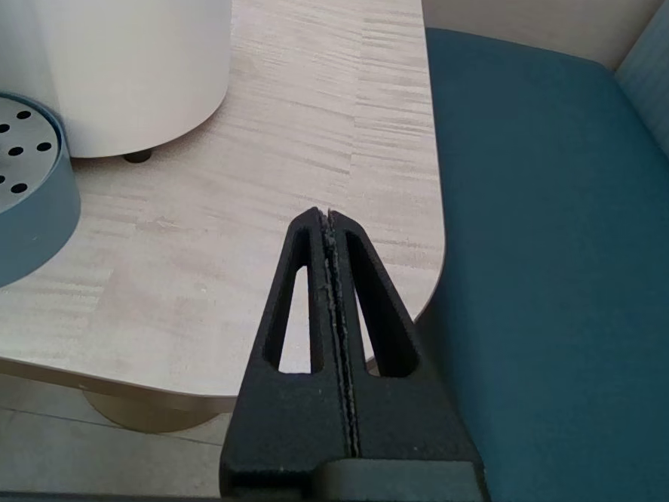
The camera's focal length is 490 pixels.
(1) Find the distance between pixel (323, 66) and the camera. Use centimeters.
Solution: Roughly 44.6 centimeters.
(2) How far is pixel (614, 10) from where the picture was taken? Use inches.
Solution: 46.7 inches, roughly.
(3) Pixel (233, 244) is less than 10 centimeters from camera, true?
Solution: no
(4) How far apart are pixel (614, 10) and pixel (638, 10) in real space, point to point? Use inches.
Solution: It's about 2.0 inches.
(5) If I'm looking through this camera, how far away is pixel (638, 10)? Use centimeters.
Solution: Around 118.2 centimeters.
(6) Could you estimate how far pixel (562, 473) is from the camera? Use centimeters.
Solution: 54.7 centimeters, roughly.
